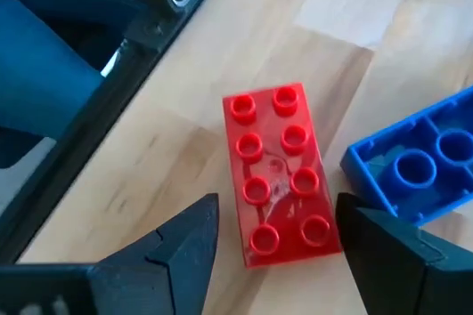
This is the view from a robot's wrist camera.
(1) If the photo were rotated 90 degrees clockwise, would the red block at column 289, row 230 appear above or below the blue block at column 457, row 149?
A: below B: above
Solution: B
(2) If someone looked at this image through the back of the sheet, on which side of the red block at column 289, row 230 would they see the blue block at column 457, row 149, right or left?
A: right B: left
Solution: B
